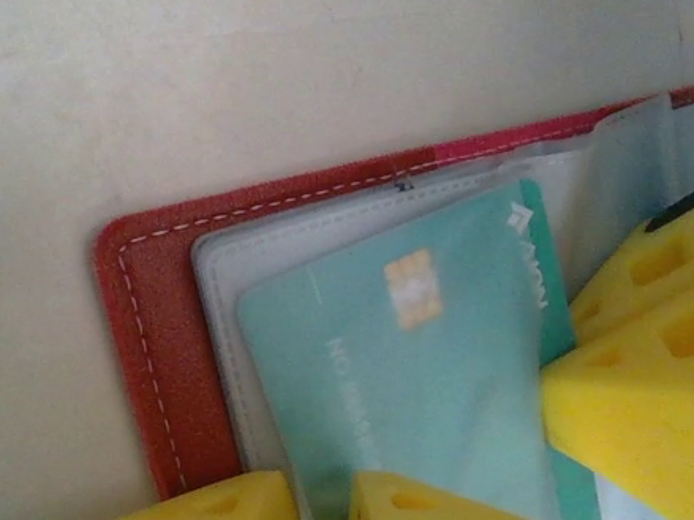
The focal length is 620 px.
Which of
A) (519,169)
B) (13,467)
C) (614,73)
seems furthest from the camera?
(614,73)

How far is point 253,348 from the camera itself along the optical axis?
0.285 ft

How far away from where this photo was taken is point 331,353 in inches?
3.59

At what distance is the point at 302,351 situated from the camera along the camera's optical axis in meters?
0.089

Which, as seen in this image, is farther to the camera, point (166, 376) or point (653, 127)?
point (653, 127)

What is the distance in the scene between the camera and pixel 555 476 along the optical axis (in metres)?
0.119

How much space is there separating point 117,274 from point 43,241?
0.010m

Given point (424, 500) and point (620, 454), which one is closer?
point (424, 500)

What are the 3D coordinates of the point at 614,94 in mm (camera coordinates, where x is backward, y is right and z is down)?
(-141, 58, -36)

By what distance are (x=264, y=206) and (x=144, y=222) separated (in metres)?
0.018

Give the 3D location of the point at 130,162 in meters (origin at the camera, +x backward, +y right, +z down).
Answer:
(-0.081, -0.029, -0.013)

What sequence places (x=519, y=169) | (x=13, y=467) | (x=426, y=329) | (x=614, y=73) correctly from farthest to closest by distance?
(x=614, y=73)
(x=519, y=169)
(x=426, y=329)
(x=13, y=467)

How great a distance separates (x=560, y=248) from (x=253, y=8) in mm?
76

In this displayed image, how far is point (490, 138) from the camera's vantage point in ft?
0.386

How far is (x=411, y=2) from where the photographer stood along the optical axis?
107 mm

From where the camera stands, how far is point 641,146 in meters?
0.140

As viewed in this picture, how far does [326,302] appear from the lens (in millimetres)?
90

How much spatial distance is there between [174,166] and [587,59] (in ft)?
0.308

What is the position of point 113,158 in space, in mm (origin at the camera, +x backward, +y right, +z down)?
(-80, -31, -13)

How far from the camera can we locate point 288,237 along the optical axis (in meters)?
0.089

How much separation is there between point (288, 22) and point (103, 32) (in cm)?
2.8

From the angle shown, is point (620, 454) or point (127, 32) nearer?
point (127, 32)

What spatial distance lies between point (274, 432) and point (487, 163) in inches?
2.42
